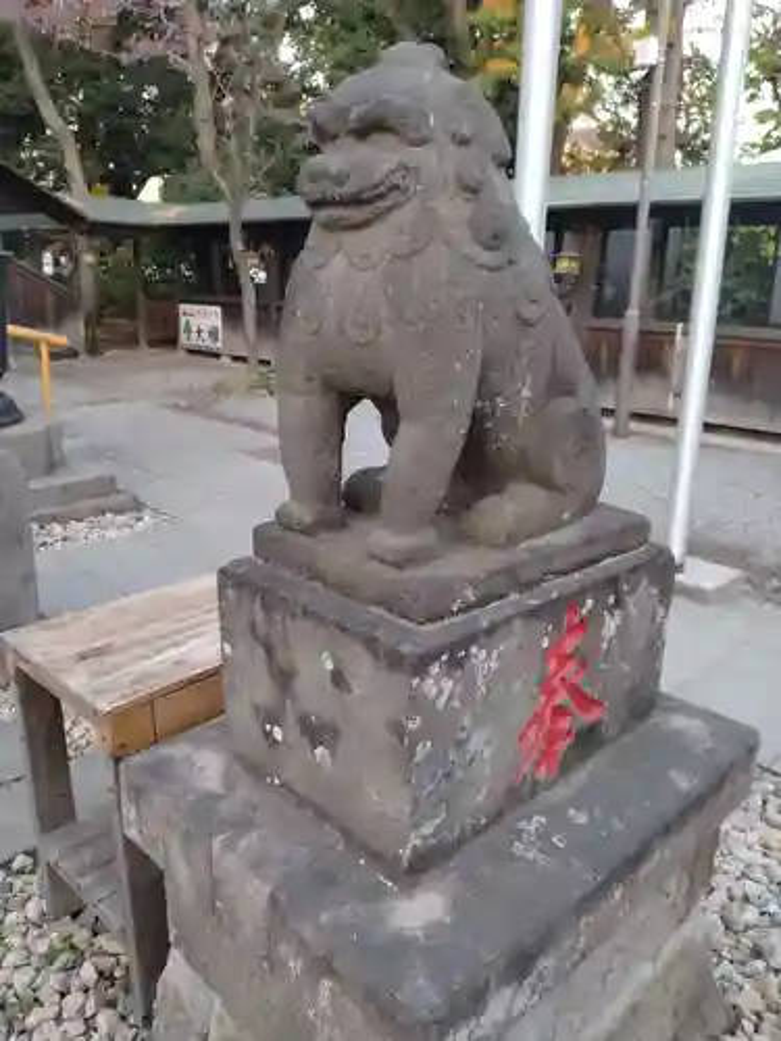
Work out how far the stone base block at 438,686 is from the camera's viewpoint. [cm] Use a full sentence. The camera is separated from the stone base block at 438,686 by 158.8 centimeters.
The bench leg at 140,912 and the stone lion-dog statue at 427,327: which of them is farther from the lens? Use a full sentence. Comparing the stone lion-dog statue at 427,327 and the bench leg at 140,912, the more distant object is the bench leg.
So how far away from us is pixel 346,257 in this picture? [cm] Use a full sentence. Pixel 346,257 is at a depth of 160.1 centimeters.
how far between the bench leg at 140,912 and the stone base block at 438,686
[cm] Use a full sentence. The Euclidean distance from the bench leg at 140,912 to the stone base block at 438,686 measures 79.0 centimeters.
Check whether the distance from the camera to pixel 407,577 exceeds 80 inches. no
